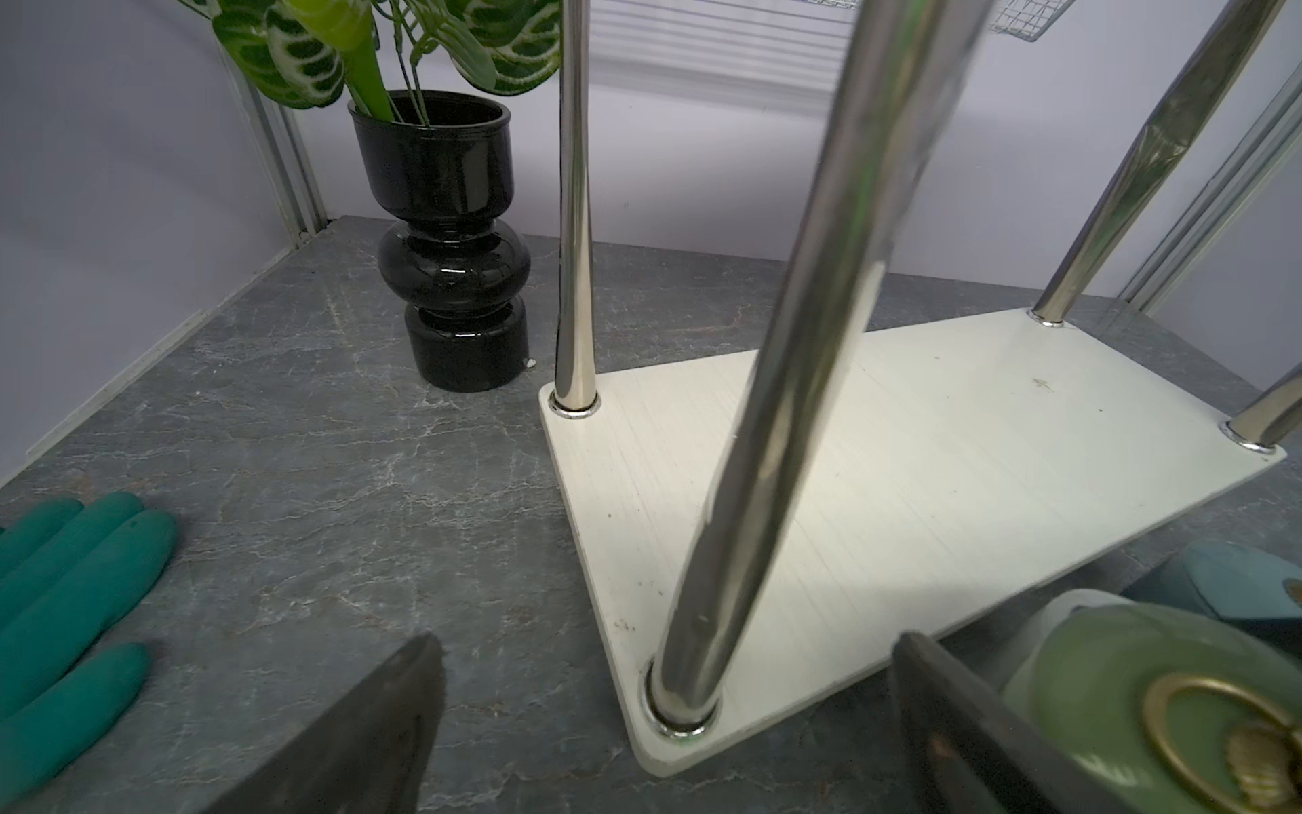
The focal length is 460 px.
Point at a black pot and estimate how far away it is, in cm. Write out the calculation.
Pixel: (454, 258)
Endpoints: (378, 254), (511, 230)
Span in pixels = √((511 - 378)² + (254 - 230)²) = 135 px
Real span ≈ 9.0 cm
Depth = focal length · real span / span in pixels = 460 · 9.0 / 135 = 30.7 cm
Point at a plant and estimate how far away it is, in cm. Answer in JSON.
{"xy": [287, 63], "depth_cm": 18.3}
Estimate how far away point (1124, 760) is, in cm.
8.8
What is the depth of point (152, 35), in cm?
39.4
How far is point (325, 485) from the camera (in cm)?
28.8
